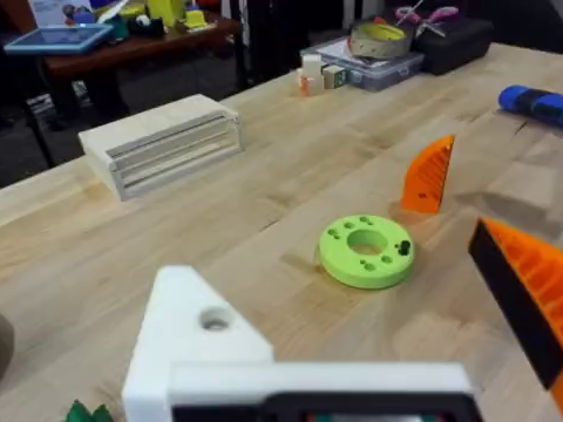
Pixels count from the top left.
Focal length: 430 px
Let me check the distance from the surface at (531, 183) to the surface at (317, 77). -> 372 mm
Compute the norm of the vector from the surface at (345, 301) to the surface at (495, 113). -> 443 mm
What depth would a depth sensor at the camera report for the surface at (345, 301)? -> 374 mm
